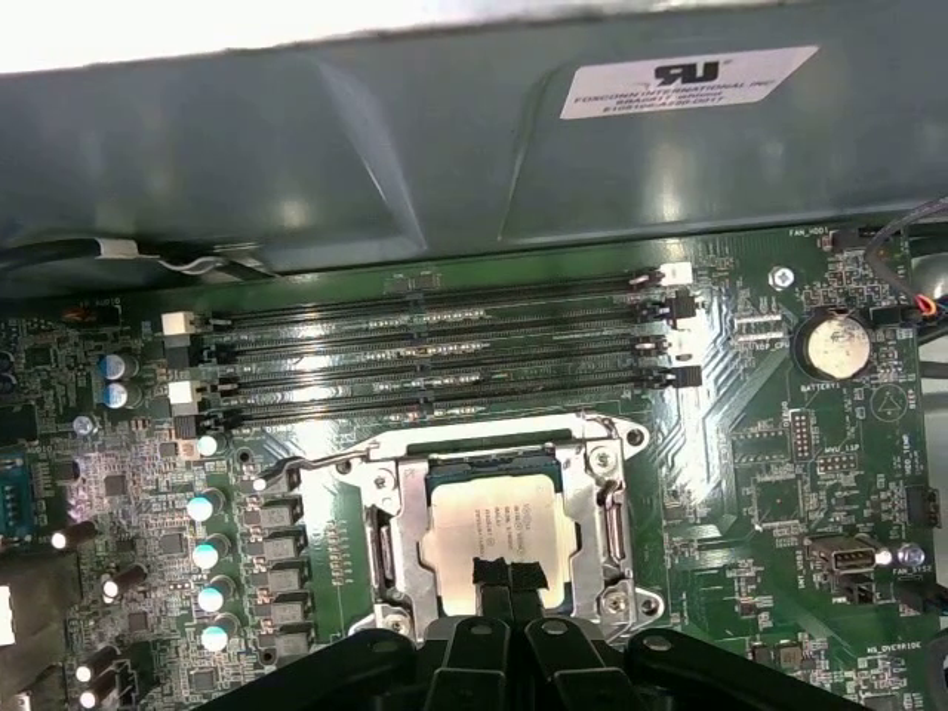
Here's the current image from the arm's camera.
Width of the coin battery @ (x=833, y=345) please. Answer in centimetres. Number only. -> 2.4
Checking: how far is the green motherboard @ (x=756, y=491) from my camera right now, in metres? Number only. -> 0.193
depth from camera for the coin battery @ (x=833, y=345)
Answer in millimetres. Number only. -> 186
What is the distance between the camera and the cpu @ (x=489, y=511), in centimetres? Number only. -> 18.4
